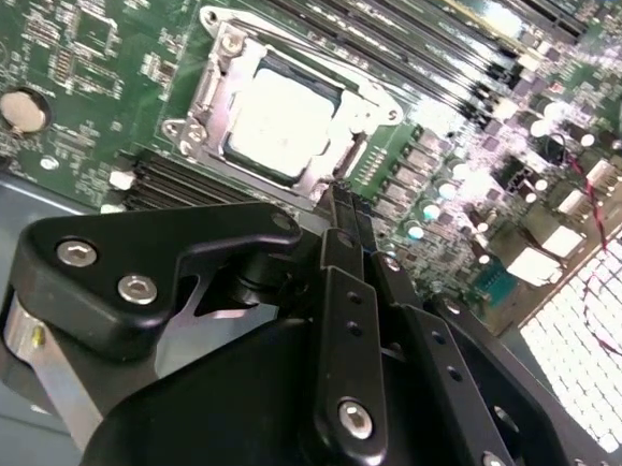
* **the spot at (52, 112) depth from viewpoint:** 20.8 cm.
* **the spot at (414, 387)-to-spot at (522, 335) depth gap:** 14.6 cm.
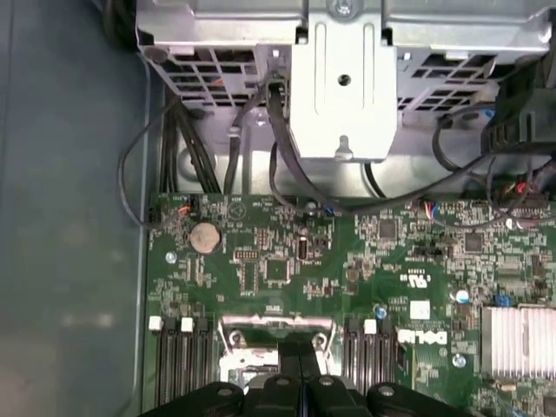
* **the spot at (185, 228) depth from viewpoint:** 23.5 cm.
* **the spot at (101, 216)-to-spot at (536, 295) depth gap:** 4.9 cm.
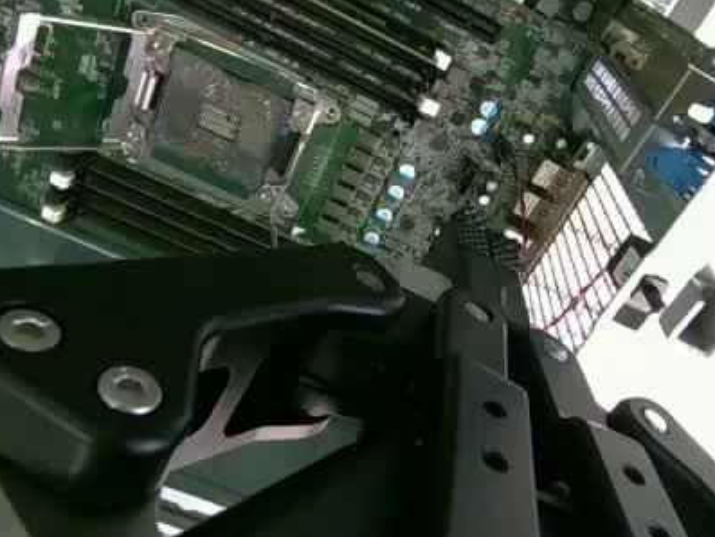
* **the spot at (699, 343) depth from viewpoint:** 36.9 cm.
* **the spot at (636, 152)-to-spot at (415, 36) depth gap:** 9.3 cm.
